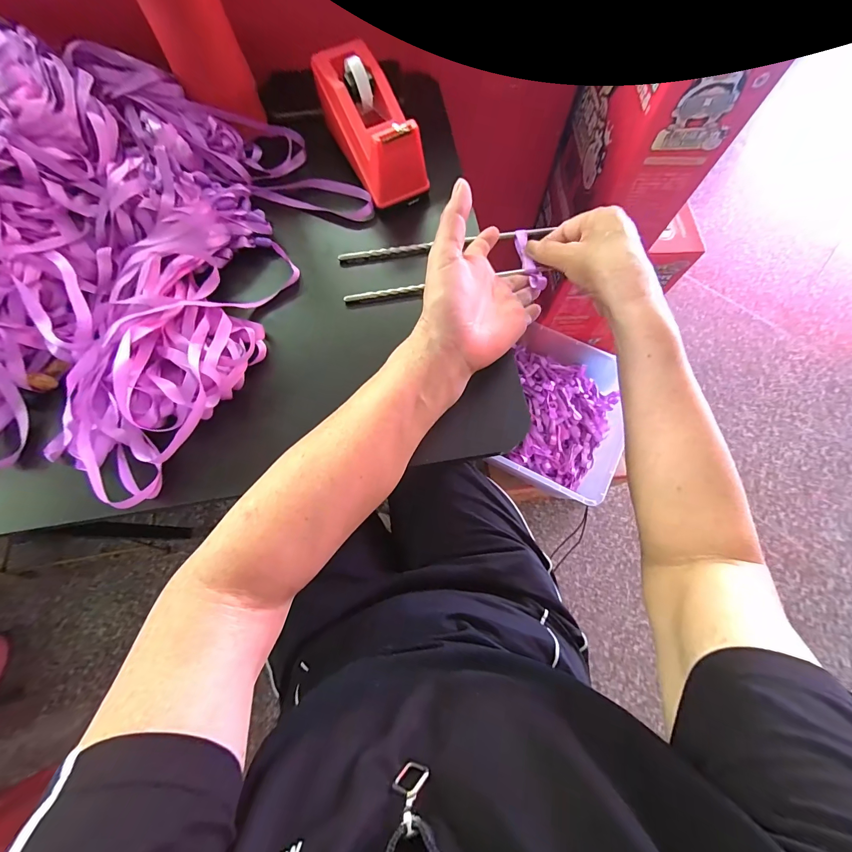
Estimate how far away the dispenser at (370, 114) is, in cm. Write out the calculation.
Edges: (325, 49), (416, 197)
Physical size ≈ 17.1 cm
Size in pixels = √((416 − 325)² + (197 − 49)²) = 174 px
Focal length ≈ 360 px
Depth = focal length × physical size ÷ size in pixels = 360 × 17.1 ÷ 174 = 35.4 cm
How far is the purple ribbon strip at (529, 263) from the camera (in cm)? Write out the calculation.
Edges: (520, 230), (540, 293)
Physical size ≈ 6.5 cm
Size in pixels = √((540 − 520)² + (293 − 230)²) = 66 px
Depth = focal length × physical size ÷ size in pixels = 360 × 6.5 ÷ 66 = 35.5 cm
